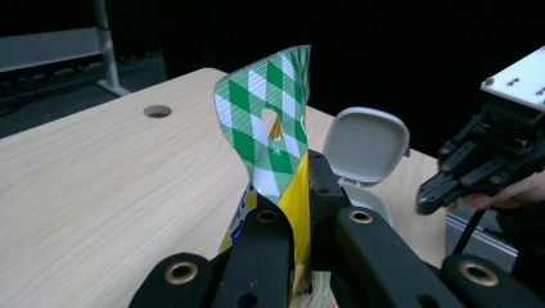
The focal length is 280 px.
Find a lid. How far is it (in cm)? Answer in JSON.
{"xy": [365, 145], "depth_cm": 27.7}
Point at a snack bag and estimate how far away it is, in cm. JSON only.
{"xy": [268, 86], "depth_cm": 7.2}
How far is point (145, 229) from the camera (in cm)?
32.2
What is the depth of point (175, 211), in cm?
34.9
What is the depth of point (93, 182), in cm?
36.2
